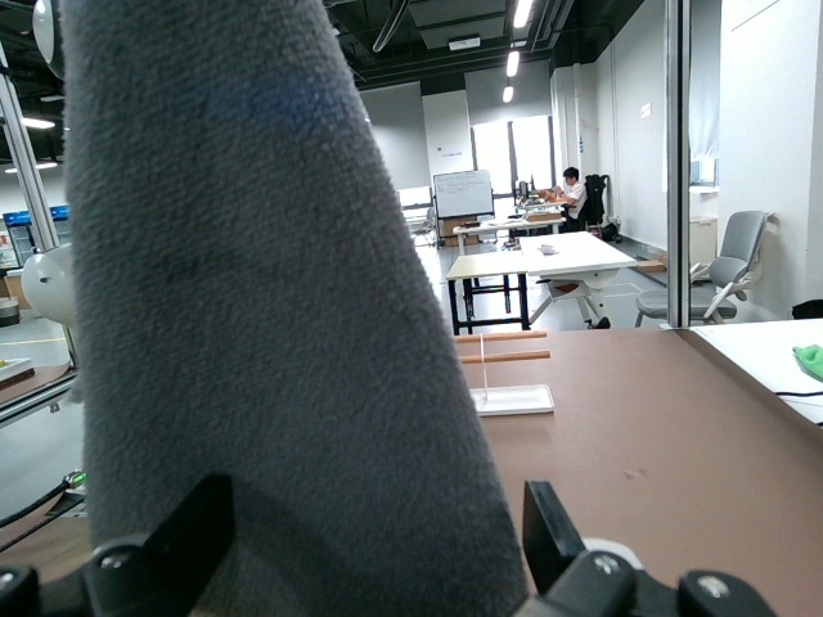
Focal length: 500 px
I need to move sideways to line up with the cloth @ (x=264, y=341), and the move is 3 centimeters to the left.
